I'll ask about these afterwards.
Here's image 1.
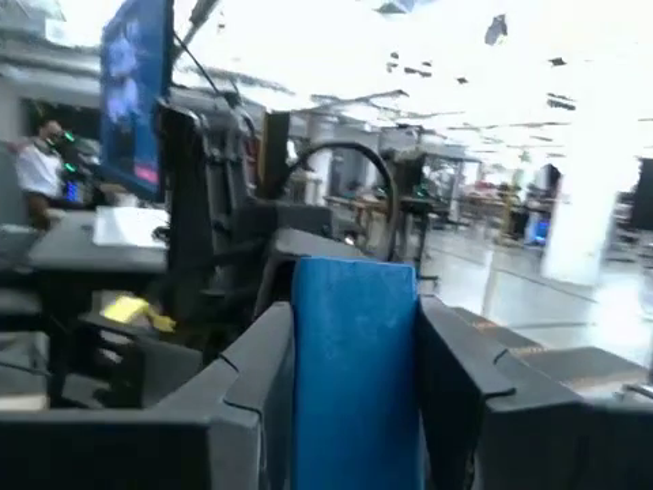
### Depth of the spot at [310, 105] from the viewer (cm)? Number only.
479

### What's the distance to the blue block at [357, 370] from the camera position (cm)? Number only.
10

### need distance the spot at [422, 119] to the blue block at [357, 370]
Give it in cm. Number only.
513

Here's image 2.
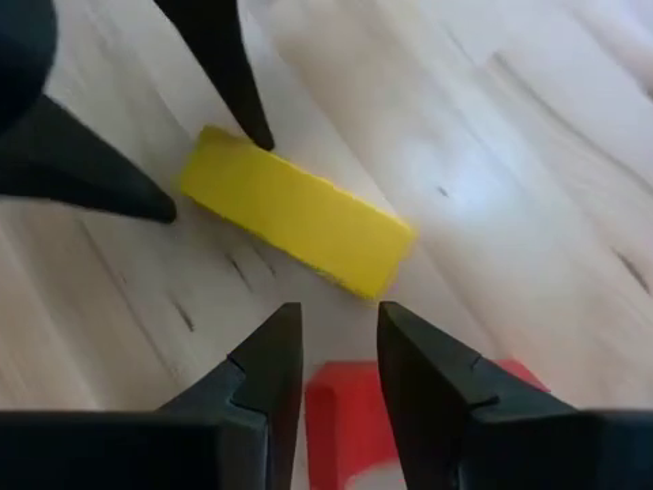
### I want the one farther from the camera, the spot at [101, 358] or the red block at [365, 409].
spot at [101, 358]

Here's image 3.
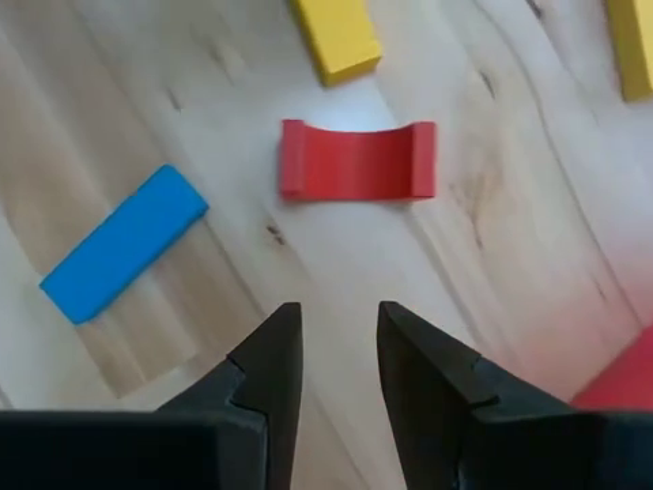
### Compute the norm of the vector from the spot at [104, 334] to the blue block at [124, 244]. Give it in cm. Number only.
5

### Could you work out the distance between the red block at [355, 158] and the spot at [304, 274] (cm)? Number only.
6

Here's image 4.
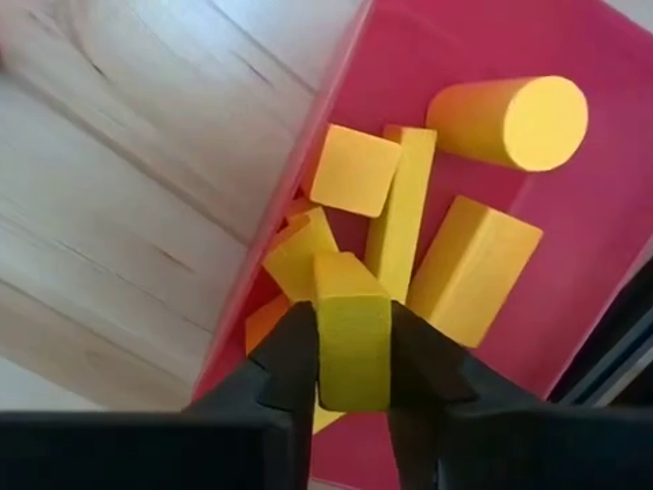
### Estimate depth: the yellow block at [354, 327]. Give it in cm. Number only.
9

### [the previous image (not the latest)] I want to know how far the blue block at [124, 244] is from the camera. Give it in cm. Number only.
18

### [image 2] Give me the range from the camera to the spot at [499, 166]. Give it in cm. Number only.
14

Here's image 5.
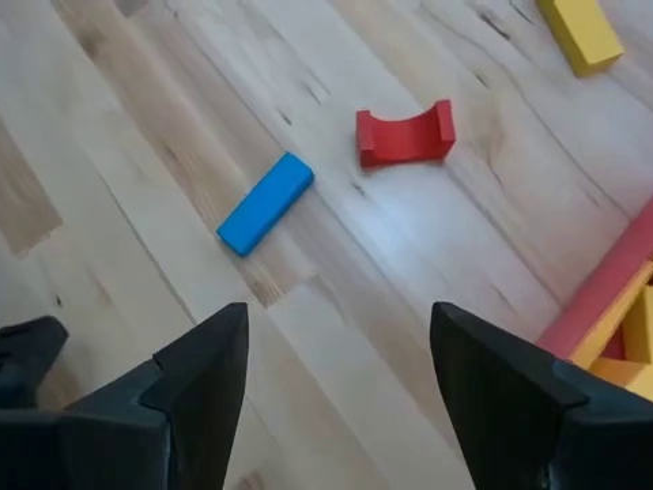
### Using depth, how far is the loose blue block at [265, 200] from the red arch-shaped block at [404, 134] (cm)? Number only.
11

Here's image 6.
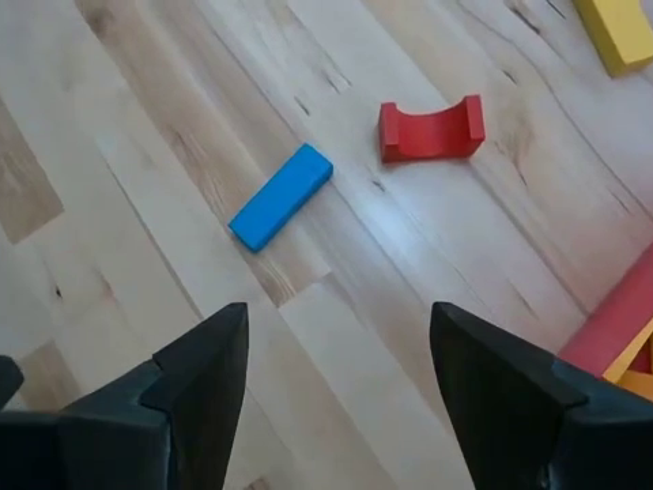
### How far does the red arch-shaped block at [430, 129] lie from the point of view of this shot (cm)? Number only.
29

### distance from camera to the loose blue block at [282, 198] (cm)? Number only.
28

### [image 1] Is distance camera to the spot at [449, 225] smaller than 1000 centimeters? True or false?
true

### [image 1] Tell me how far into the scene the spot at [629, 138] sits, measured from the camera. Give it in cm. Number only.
425

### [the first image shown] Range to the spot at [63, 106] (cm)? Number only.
454

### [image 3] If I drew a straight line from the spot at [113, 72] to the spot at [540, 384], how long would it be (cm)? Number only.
24

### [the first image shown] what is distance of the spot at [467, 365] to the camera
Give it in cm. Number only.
7

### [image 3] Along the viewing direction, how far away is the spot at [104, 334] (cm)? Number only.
19

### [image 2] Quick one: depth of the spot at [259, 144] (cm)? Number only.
14

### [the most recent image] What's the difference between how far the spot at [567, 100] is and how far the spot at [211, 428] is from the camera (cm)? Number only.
23

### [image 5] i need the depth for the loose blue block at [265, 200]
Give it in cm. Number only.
30

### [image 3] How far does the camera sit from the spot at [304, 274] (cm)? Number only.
20

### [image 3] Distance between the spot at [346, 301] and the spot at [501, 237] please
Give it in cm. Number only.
8

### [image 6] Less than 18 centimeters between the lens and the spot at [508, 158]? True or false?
false

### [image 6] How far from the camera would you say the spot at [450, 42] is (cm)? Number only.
32

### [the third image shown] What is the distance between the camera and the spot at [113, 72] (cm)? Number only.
19

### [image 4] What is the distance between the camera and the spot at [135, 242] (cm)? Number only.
19

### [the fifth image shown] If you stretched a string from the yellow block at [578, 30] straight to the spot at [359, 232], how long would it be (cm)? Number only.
20

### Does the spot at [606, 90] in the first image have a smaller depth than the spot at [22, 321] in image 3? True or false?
false

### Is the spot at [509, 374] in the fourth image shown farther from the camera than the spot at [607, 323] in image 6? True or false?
false

